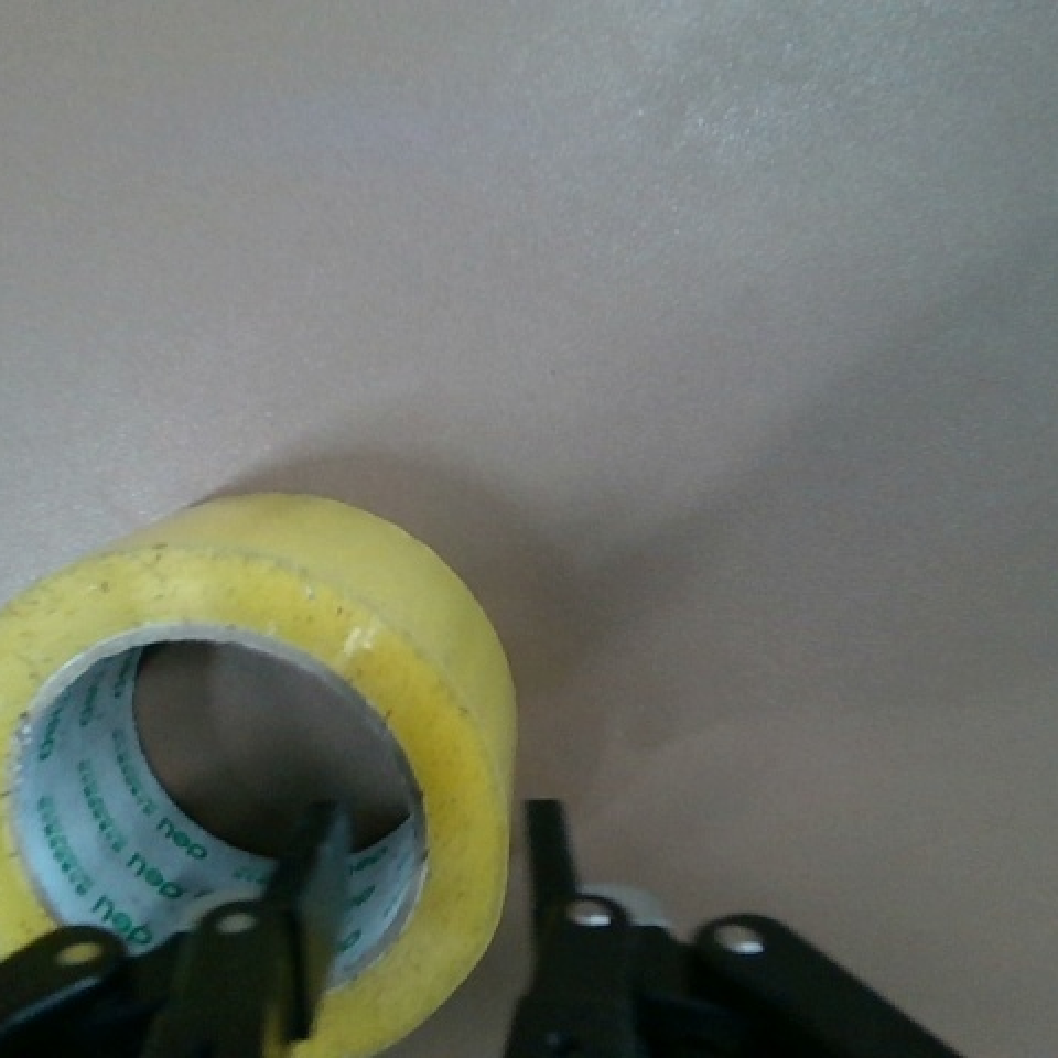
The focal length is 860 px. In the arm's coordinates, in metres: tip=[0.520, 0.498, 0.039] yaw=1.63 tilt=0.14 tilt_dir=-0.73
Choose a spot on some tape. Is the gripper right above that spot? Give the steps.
Tape: at (56, 825)
Spot straight below the gripper: (433, 842)
Gap right in the picture ≈ -0.070 m
Gap up in the picture ≈ 0.006 m
Picture right, in the arm's axes = (cos(yaw), sin(yaw)) = (cos(1.63), sin(1.63)) = (-0.059, 0.998)
Picture up, in the arm's axes = (-sin(yaw), cos(yaw)) = (-0.998, -0.059)
Move = gap right × picture right + gap up × picture up = -0.070 × (-0.059, 0.998) + 0.006 × (-0.998, -0.059) = (-0.002, -0.070) m
New position = tip + move = (0.520, 0.498) + (-0.002, -0.070) = (0.518, 0.428) m
Length of the move = √((-0.002)² + (-0.070)²) = 0.070 m
Lined up (within 0.02 m)? 0.070 ≥ 0.02, so no
